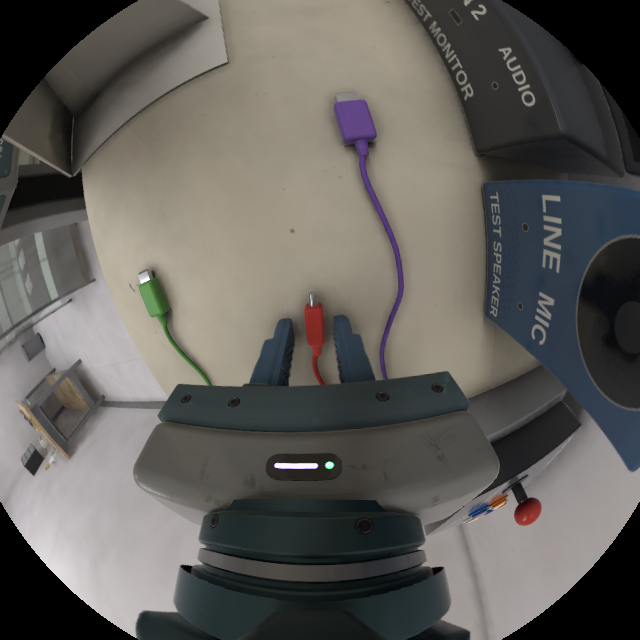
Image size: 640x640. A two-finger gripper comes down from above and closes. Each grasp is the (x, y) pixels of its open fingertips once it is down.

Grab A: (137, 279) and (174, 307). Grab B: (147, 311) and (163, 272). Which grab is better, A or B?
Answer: B

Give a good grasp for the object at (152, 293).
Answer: [[142, 320], [188, 297]]

